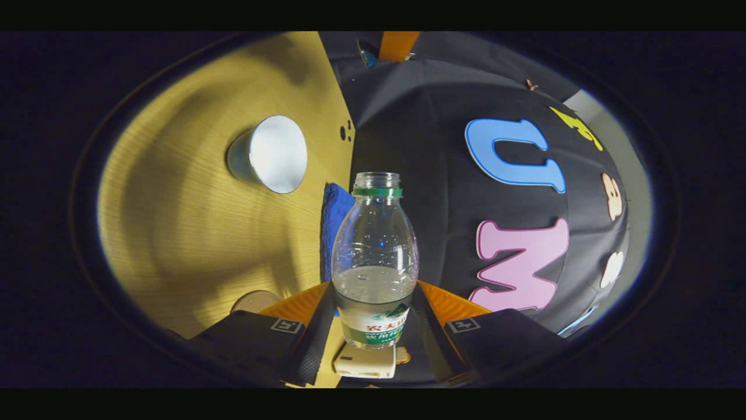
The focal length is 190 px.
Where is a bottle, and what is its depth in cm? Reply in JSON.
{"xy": [374, 252], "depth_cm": 11.3}
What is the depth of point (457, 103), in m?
0.52
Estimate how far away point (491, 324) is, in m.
0.07
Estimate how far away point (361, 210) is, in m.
0.12
